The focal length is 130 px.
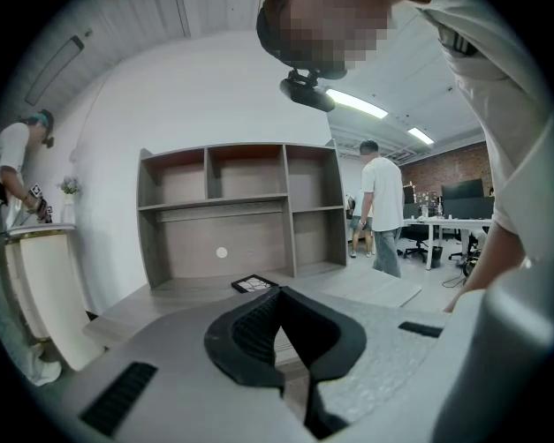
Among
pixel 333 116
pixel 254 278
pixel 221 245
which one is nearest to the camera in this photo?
pixel 254 278

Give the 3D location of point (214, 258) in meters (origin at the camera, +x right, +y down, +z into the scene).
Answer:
(-0.291, 0.170, 0.573)

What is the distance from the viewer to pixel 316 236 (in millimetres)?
677

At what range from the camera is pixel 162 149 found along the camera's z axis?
1.652 feet

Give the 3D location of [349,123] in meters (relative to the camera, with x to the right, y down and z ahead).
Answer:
(1.672, -2.262, 2.438)

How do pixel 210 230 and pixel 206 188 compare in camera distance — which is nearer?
pixel 206 188

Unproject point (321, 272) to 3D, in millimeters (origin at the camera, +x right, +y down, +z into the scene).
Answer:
(191, 221, 541)

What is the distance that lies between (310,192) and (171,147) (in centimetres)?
75.4

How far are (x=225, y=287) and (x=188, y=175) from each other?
532 mm

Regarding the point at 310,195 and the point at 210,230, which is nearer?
the point at 210,230

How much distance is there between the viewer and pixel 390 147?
3.04 metres

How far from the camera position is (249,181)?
2.004 ft

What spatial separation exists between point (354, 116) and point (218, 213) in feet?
10.90

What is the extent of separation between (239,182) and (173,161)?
0.32m

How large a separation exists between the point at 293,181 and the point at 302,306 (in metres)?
0.63

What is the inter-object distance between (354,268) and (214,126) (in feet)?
3.15

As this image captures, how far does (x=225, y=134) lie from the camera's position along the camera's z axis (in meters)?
0.57

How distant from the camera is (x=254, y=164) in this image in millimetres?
613

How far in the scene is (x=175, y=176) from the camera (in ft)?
1.74

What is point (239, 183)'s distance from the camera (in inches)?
23.69

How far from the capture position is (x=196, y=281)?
1.650 feet

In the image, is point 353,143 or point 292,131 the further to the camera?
point 353,143

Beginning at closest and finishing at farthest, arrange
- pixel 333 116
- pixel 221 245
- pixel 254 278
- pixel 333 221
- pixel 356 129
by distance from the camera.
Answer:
pixel 254 278 → pixel 221 245 → pixel 333 221 → pixel 333 116 → pixel 356 129
